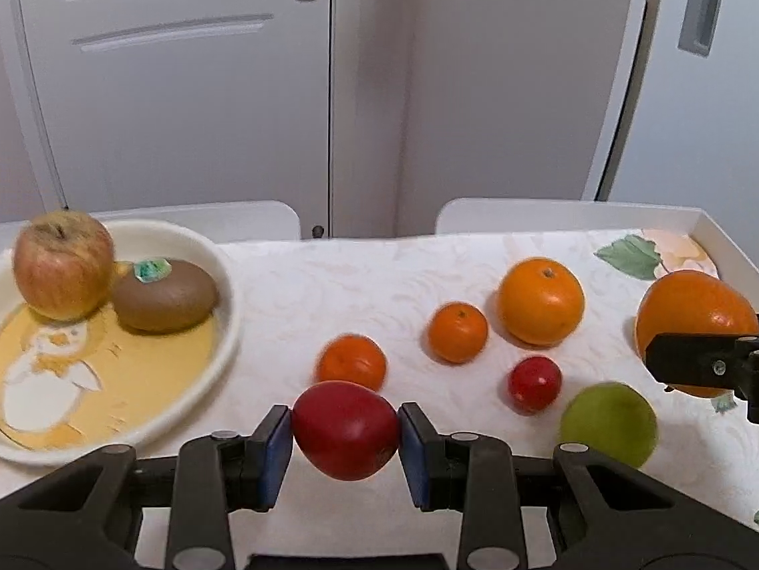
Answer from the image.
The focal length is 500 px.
If the apple is handed over to where the small red fruit near x=534, y=384 sits, which way does it travel in the image, right or left?
right

In image terms, which way, right or left, should the gripper shift to go from the apple over to the small red fruit near x=534, y=384?
right

If your eyes travel down the frame, which of the small red fruit near x=534, y=384 or the apple is the final one they meet?
the small red fruit

If the image were rotated by four quarter turns, would the kiwi sit on the right or left?
left

Scanning the photo from top to bottom, do you reach the kiwi before the small red fruit near x=534, y=384?
yes

